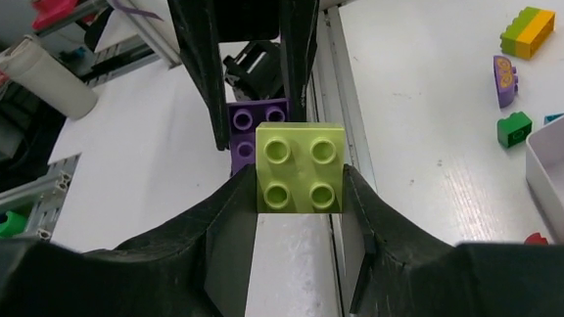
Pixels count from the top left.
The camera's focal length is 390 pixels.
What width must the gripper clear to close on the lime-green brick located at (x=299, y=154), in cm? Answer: 3.0 centimeters
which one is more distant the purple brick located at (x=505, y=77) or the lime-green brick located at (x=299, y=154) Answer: The purple brick
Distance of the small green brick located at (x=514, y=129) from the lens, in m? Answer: 0.429 meters
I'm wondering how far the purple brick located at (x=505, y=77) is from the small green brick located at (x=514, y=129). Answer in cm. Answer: 7.8 centimeters
